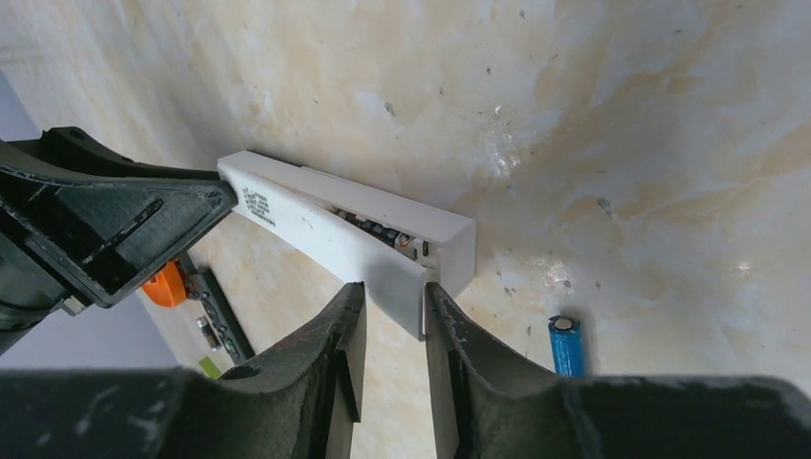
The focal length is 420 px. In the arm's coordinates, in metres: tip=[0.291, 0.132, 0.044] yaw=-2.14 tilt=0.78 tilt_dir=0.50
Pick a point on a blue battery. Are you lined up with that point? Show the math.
Blue battery: at (564, 325)
Spot straight below the gripper: (394, 289)
Error right in the image ~ 0.051 m
Error up in the image ~ -0.006 m
Image right, in the arm's axes = (cos(yaw), sin(yaw)) = (cos(-2.14), sin(-2.14)) = (-0.539, -0.842)
Image up, in the arm's axes = (-sin(yaw), cos(yaw)) = (0.842, -0.539)
Move = error right * image right + error up * image up = 0.051 * (-0.539, -0.842) + (-0.006) * (0.842, -0.539) = (-0.033, -0.040) m
Target = tip + move = (0.291, 0.132) + (-0.033, -0.040) = (0.258, 0.092) m
Distance to move = sqrt((-0.033)**2 + (-0.040)**2) = 0.052 m
Lined up (within 0.02 m)? 0.052 >= 0.02, so no
